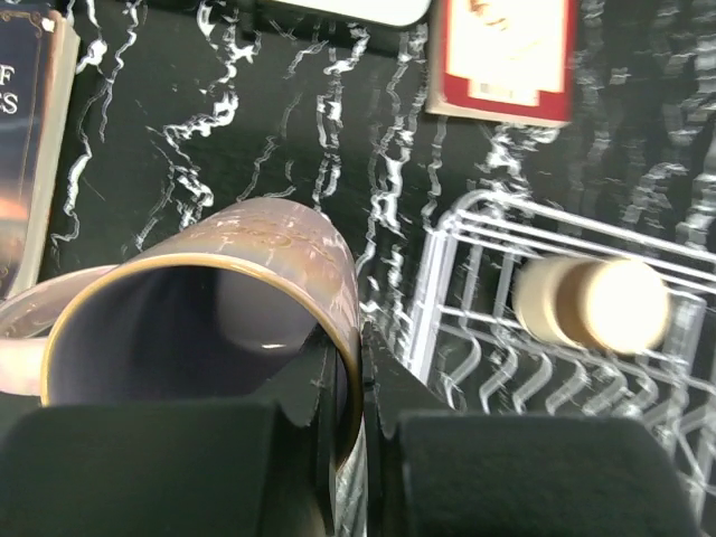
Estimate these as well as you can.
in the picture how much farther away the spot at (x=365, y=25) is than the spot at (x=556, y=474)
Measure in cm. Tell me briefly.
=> by 33.8 cm
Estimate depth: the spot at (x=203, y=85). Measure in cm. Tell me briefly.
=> Somewhere near 35.3 cm.
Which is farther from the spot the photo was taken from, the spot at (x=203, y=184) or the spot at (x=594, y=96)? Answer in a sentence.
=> The spot at (x=594, y=96) is farther.
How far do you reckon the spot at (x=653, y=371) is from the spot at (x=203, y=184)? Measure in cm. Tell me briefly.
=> Around 45.6 cm.
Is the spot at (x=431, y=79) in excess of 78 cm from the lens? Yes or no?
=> No.
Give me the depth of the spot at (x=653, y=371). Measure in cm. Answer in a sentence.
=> The spot at (x=653, y=371) sits about 42.5 cm away.
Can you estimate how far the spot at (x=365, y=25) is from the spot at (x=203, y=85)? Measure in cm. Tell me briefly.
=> About 14.6 cm apart.
